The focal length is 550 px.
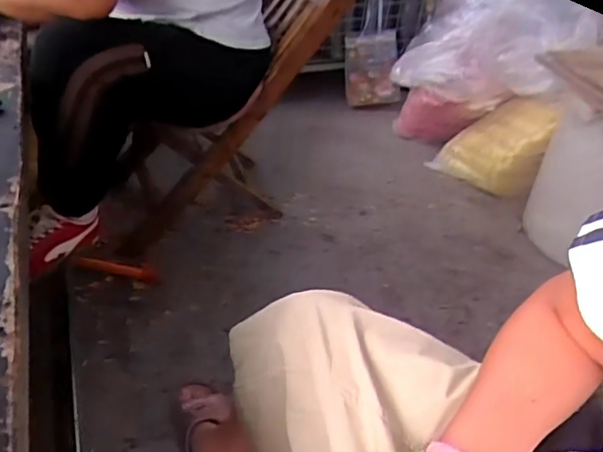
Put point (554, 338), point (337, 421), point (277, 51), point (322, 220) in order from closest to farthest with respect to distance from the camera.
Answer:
point (554, 338) → point (337, 421) → point (277, 51) → point (322, 220)

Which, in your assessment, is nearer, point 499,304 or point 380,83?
point 499,304

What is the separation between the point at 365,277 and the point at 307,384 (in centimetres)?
69.8

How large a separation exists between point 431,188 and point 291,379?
1024mm

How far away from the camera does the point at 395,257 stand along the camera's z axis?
1340mm

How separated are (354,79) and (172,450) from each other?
49.13 inches

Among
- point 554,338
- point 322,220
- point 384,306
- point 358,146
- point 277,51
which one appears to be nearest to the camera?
point 554,338

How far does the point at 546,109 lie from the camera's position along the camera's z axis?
141.9 cm

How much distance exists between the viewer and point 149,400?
3.359 ft

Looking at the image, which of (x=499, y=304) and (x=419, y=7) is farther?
(x=419, y=7)

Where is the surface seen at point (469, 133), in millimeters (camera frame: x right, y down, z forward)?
(479, -265, 1572)

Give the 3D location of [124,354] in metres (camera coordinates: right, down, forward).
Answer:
(-0.350, 0.254, 1.091)

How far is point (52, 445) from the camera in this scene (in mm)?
799

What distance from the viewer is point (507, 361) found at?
403mm

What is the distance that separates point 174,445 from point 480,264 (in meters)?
0.82

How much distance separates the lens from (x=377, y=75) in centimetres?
176.0

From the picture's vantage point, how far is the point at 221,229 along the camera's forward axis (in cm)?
134.7

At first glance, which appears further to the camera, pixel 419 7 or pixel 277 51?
pixel 419 7

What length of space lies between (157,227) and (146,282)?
0.16m

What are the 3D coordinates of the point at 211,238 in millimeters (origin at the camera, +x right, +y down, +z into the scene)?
(-216, 30, 1324)

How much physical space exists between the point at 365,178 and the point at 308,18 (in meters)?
0.57

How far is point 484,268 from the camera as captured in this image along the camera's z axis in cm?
134.7

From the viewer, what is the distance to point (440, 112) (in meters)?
1.62
